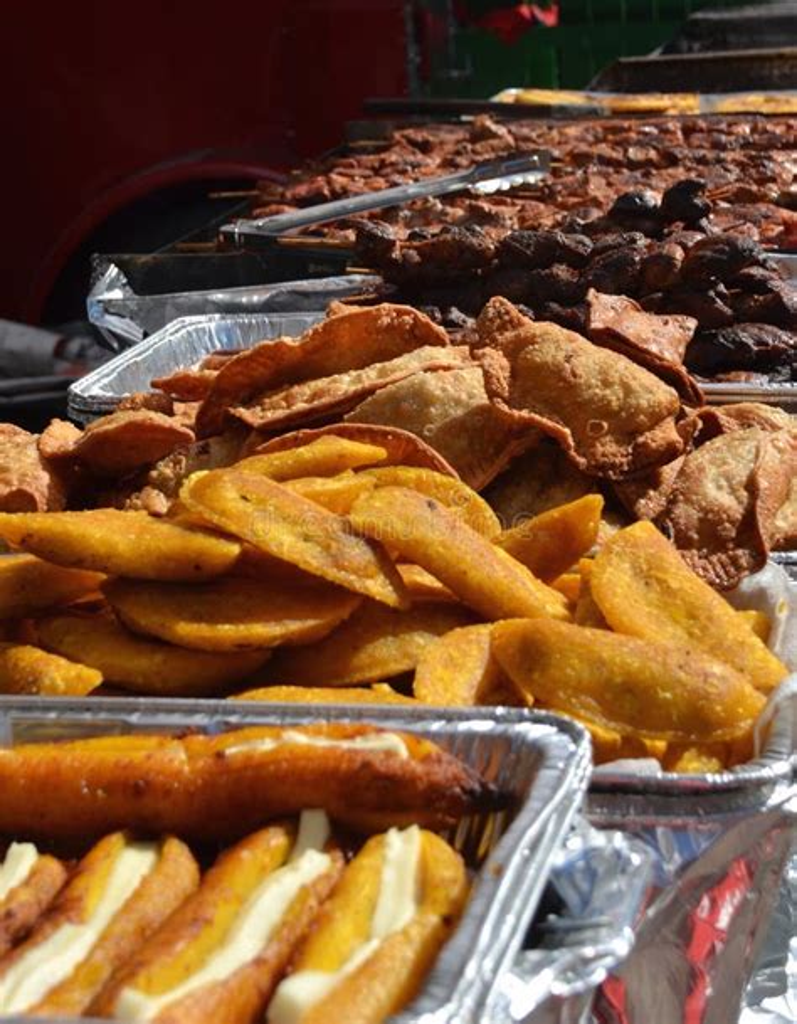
- depth of the fried empanada near (x=318, y=355) (m): 1.4
- viewer distance to the metal tongs (m): 2.4
- greater camera distance (the spot at pixel (x=22, y=140), the melted cheese on plantain near (x=244, y=923)): spot at pixel (x=22, y=140)
- less depth (the disposable foil pan near (x=177, y=305) vs the spot at pixel (x=439, y=407)): spot at pixel (x=439, y=407)
- further back: the spot at pixel (x=172, y=168) or the spot at pixel (x=421, y=533): spot at pixel (x=172, y=168)
- line length the crispy fried snack near (x=628, y=680) to the fried empanada near (x=318, y=355) (m): 0.5
